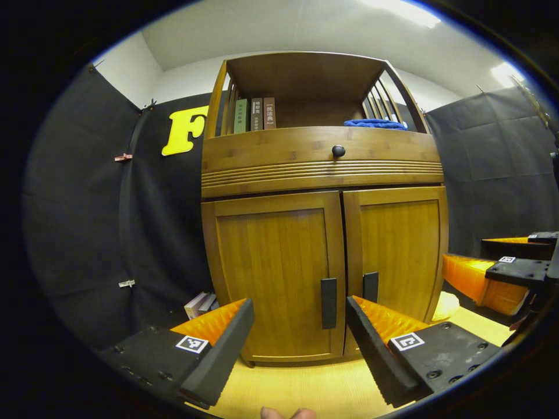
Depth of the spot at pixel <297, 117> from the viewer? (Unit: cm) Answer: The camera is separated from the spot at pixel <297, 117> by 75.5 centimetres.
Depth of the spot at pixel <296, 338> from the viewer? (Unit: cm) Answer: The camera is separated from the spot at pixel <296, 338> by 34.9 centimetres.
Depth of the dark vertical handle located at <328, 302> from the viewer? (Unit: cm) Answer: The camera is separated from the dark vertical handle located at <328, 302> by 31.2 centimetres.
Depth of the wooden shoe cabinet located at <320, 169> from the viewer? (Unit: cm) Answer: The camera is separated from the wooden shoe cabinet located at <320, 169> by 35.0 centimetres.
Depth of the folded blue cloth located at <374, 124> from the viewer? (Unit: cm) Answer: The camera is separated from the folded blue cloth located at <374, 124> by 41.7 centimetres.
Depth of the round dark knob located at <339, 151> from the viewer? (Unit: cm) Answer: The camera is separated from the round dark knob located at <339, 151> by 32.8 centimetres.
